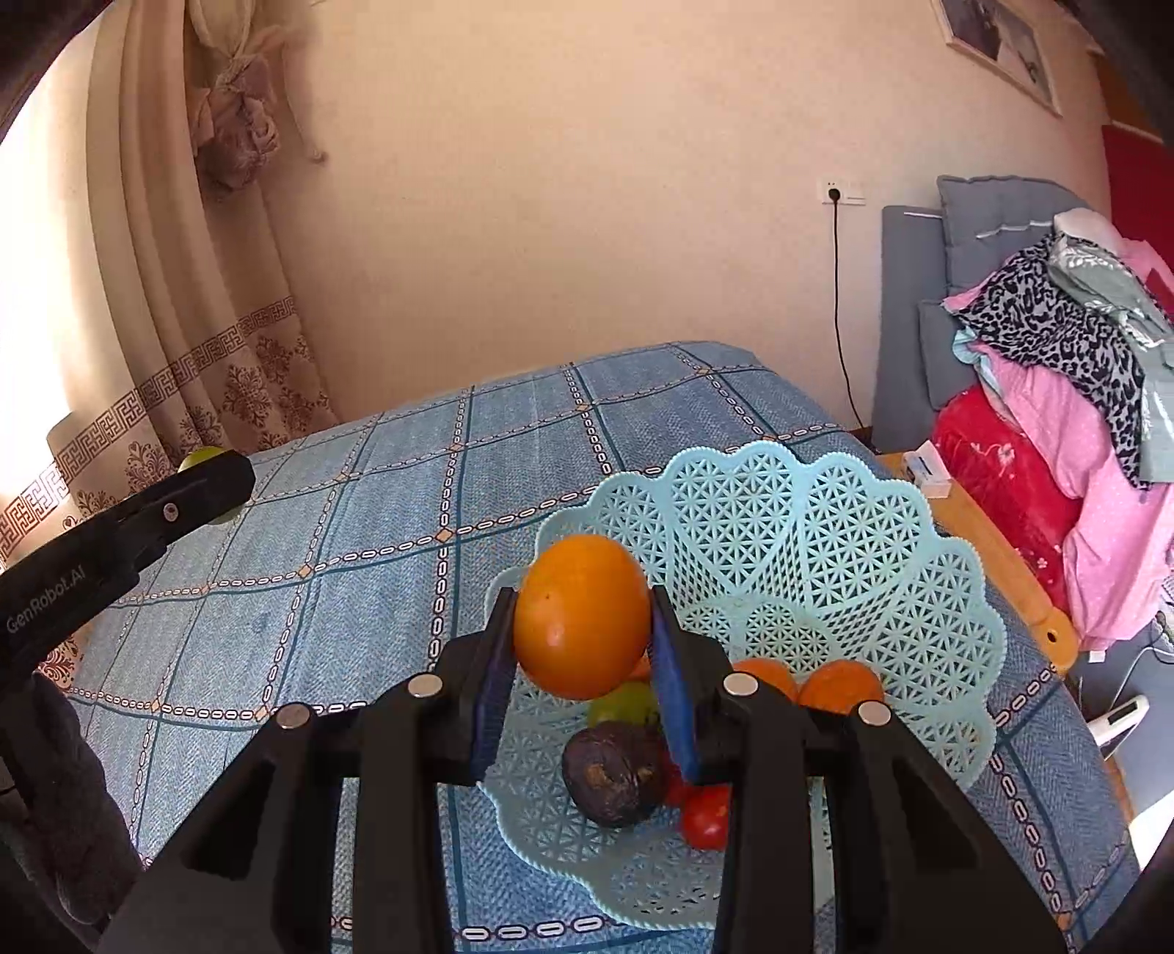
Input: In a Cartesian frame with y pointing up over the image, would subtracting the y of the dark brown fruit at (613,773) from the y of the orange at (585,601) give a positive or negative number?
Output: Positive
Input: To push the pale blue lattice basket at (800,564) off the nearer of the photo's left and right edges, which side of it do I poke, left or right?
Output: Left
Input: If the photo were rotated 90 degrees clockwise, which would be further left: the red tomato at (706,813) or the orange at (585,601)?
Output: The red tomato
